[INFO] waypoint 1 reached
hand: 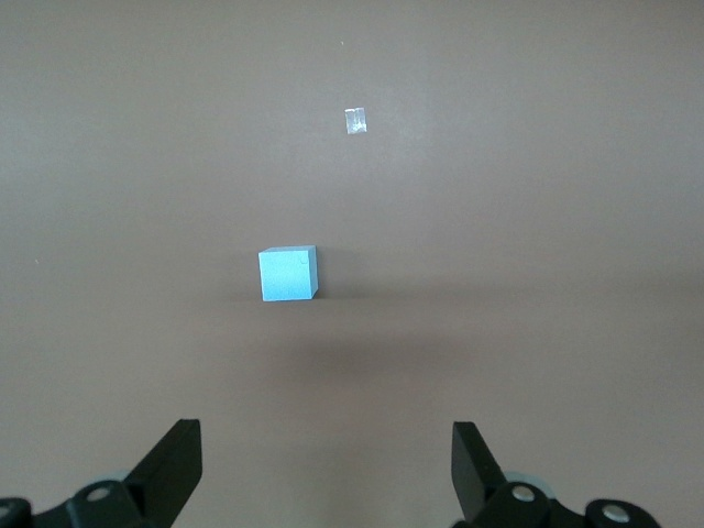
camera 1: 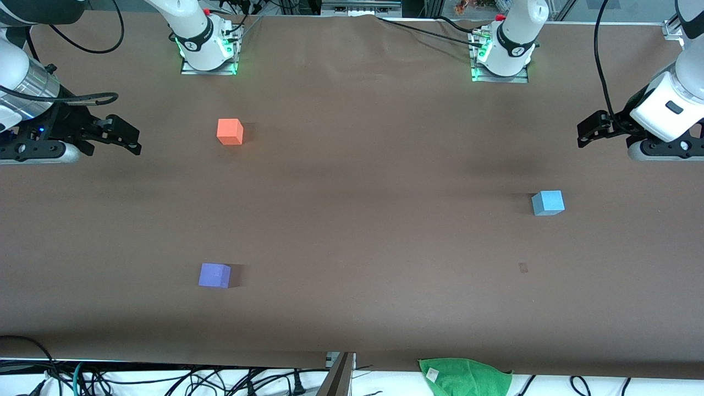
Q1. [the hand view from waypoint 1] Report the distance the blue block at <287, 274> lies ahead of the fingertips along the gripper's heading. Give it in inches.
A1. 14 in

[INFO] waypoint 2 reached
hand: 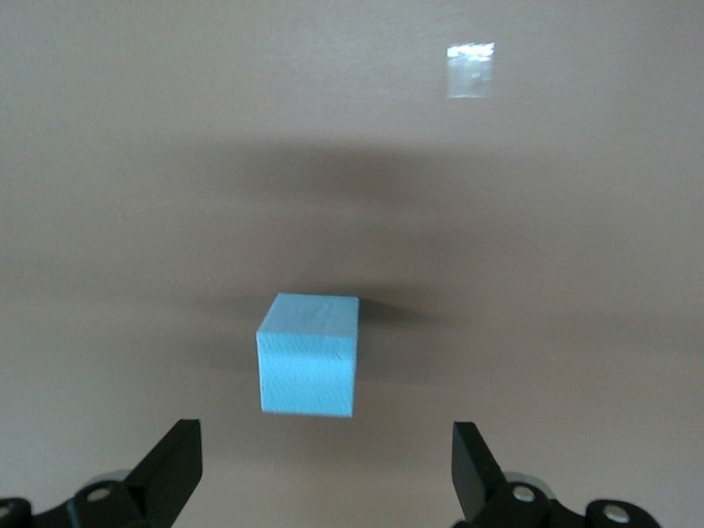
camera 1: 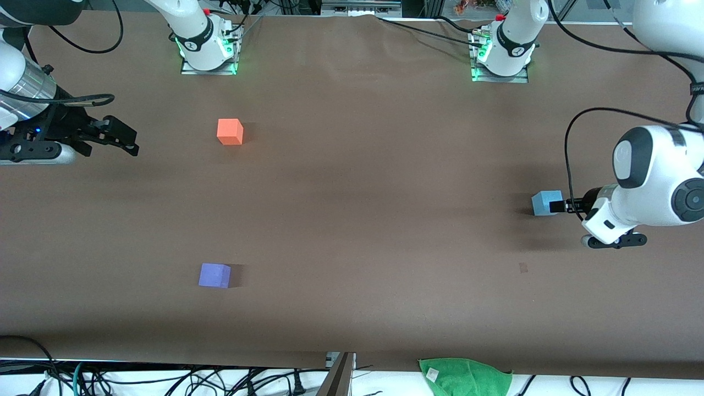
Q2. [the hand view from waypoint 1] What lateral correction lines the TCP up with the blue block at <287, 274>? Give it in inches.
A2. Left 3 in

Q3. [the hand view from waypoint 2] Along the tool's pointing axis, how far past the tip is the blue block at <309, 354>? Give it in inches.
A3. 3 in

